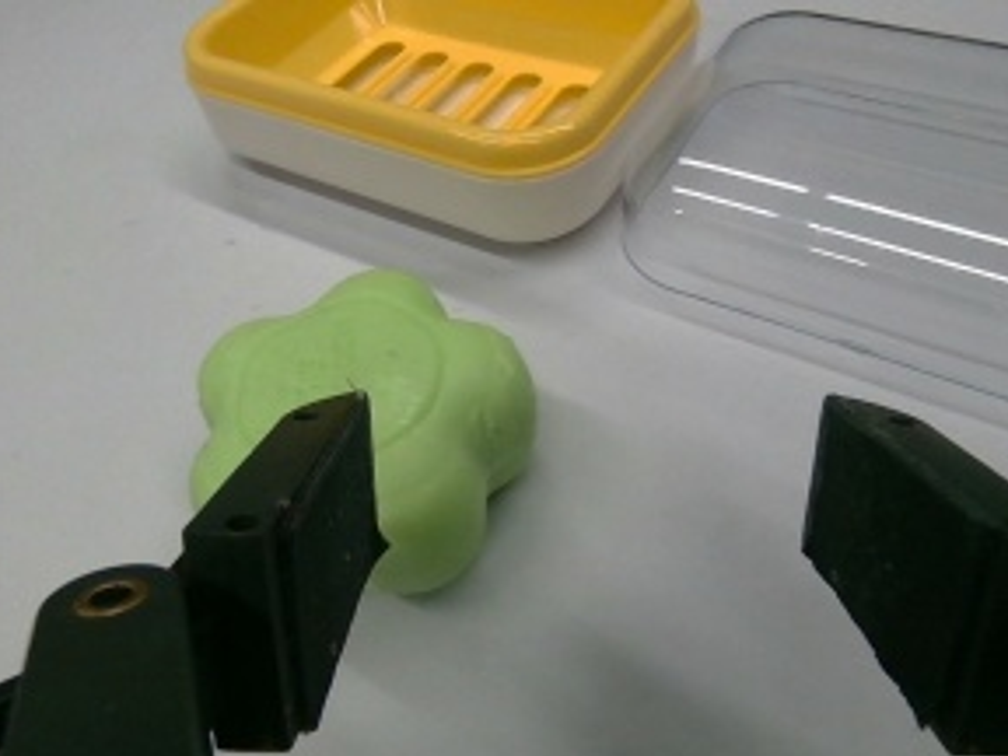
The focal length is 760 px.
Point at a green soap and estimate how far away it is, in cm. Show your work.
Position in the image: (376, 341)
Endpoints: (213, 350), (507, 481)
Size in the image = √((507 - 213)² + (481 - 350)²) = 322 px
True size ≈ 6.2 cm
Depth = focal length · true size / size in the image = 760 · 6.2 / 322 = 14.6 cm
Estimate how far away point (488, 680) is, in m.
0.14
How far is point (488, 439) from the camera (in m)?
0.14
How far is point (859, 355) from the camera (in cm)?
17.1
